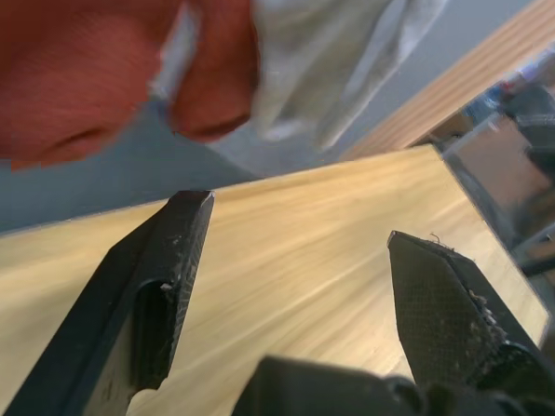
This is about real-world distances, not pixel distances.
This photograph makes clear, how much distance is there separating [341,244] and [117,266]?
0.27m

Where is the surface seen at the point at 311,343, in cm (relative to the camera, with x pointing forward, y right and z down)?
(25.0, 2.3, 9.3)

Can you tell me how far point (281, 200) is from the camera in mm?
316

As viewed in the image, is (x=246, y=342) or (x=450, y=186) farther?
(x=450, y=186)

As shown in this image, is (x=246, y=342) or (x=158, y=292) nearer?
(x=158, y=292)

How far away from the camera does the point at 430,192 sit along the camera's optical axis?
1.412 ft

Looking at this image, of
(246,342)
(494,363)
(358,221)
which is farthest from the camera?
(358,221)

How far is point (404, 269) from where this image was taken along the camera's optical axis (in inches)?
3.78

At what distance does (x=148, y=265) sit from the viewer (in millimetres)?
66

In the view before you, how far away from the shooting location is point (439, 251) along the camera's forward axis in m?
0.08

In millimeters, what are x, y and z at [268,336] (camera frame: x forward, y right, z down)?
(241, -6, 85)

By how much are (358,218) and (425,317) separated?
0.28 meters

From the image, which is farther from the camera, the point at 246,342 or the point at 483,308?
the point at 246,342

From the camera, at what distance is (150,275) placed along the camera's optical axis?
0.06 meters

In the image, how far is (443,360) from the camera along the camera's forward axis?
74 mm

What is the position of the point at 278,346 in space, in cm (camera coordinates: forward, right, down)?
(23.8, 0.1, 9.0)

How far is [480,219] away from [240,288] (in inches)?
13.25

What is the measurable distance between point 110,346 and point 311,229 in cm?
26.5

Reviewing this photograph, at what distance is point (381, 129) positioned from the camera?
1.682 ft

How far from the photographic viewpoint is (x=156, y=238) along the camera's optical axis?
72mm

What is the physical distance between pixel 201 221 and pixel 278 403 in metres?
0.04

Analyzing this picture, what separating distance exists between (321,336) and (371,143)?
32.2 centimetres

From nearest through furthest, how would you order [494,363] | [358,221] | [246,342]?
[494,363], [246,342], [358,221]
